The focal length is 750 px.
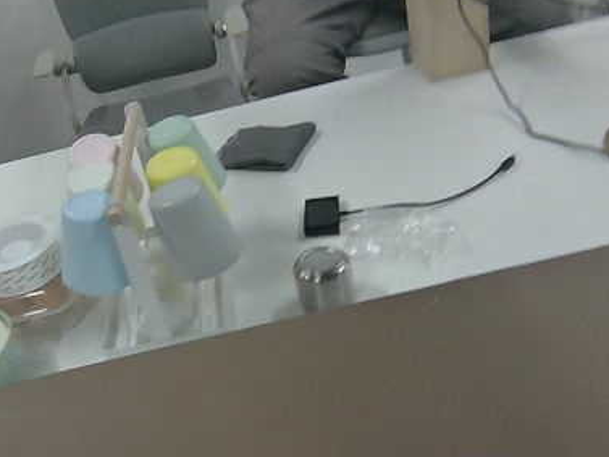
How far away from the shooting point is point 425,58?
3.893 ft

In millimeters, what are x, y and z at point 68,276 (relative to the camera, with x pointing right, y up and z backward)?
(-219, -45, -681)

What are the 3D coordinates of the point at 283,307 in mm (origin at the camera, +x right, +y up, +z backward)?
(-21, -80, -762)

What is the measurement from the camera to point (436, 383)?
0.517 meters

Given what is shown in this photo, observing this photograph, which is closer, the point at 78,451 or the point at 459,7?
the point at 78,451

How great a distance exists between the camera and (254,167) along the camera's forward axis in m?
1.024

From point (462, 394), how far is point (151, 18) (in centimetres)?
178.3

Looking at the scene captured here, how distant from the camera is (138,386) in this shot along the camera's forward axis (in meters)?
0.556

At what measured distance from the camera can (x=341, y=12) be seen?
1.404 meters

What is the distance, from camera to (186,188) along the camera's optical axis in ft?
2.181

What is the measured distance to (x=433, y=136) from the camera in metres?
1.024

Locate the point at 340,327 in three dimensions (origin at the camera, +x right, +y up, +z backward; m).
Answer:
(0.027, -0.076, -0.580)

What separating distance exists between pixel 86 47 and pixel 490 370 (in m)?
1.794

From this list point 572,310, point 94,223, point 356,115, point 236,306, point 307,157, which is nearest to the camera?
point 572,310

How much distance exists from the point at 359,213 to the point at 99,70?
1.396 m

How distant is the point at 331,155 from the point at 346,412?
1.848 ft

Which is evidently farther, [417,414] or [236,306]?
[236,306]

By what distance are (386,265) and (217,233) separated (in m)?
0.206

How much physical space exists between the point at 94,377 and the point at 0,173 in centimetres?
66.9

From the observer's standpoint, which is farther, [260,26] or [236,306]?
[260,26]

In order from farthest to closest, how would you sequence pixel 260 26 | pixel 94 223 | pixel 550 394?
pixel 260 26
pixel 94 223
pixel 550 394

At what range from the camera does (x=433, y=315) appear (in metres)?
0.575

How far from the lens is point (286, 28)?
133.7 cm
